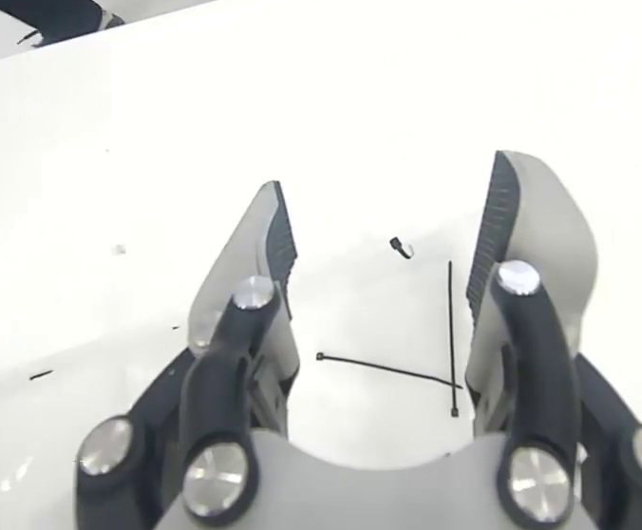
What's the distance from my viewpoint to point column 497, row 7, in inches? 10.2 in
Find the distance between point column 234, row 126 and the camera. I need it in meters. 0.323 m
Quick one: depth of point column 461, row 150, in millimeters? 275 mm
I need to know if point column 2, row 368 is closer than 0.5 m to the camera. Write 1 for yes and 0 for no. 1
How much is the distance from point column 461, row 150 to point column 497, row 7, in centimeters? 11.0 cm
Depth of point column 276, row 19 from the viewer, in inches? 12.2 in
